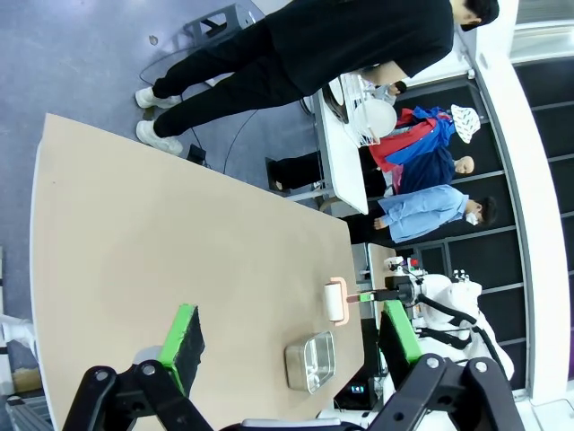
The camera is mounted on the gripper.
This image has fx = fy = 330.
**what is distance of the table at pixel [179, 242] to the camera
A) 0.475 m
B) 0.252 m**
A) 0.475 m

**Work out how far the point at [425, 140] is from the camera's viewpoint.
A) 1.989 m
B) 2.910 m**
A) 1.989 m

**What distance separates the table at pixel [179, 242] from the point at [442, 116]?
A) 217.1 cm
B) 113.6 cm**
A) 217.1 cm

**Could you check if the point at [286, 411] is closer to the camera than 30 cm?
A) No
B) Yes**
A) No

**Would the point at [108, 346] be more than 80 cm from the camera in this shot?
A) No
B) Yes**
A) No

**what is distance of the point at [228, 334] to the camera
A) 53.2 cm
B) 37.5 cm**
A) 53.2 cm

